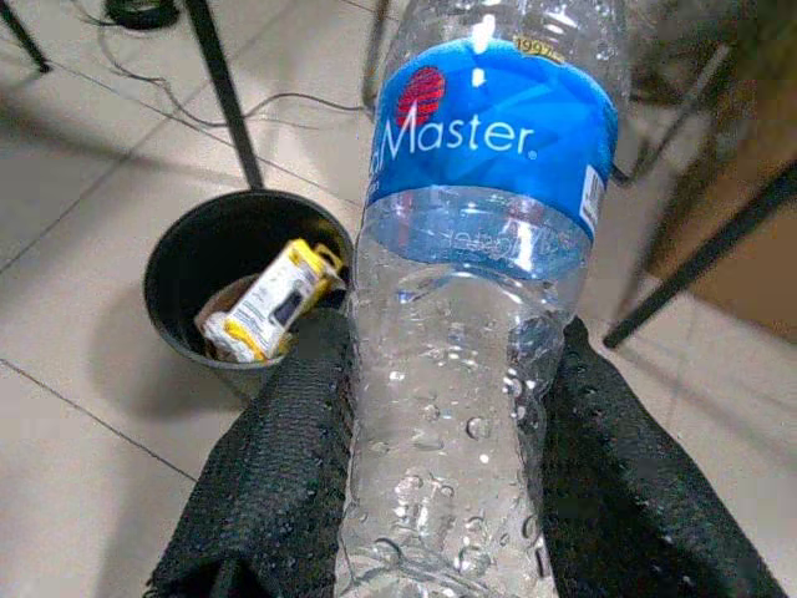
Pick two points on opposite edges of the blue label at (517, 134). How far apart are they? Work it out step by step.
Real span ≈ 4.4 cm
Edges: (378, 113), (615, 150)
Apparent span = √((615 - 378)² + (150 - 113)²) = 240 px
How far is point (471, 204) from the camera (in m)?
0.080
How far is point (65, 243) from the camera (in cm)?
90.9
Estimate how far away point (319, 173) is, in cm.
100.1
